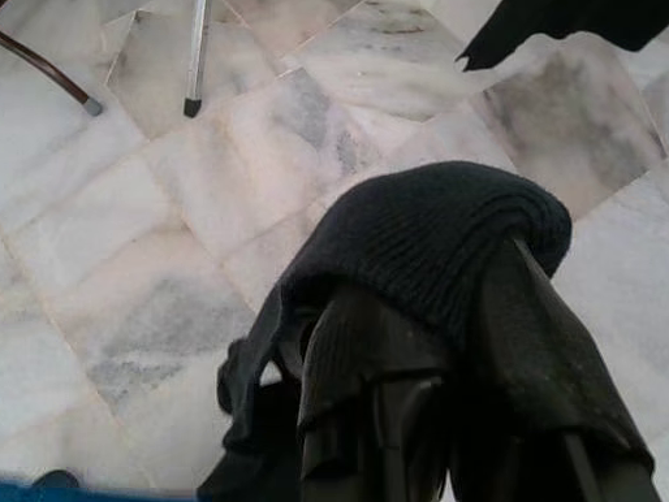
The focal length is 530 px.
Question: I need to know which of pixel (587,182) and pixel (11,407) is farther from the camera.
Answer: Pixel (587,182)

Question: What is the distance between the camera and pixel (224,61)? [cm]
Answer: 102.5 cm

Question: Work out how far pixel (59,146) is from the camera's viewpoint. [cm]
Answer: 93.6 cm

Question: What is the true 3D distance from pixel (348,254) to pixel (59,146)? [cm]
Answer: 101.0 cm

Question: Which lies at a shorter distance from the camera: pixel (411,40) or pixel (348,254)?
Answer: Pixel (348,254)

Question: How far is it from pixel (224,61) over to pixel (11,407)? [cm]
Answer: 68.6 cm

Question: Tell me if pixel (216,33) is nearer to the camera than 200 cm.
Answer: Yes

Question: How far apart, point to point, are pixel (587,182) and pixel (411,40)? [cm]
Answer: 44.0 cm

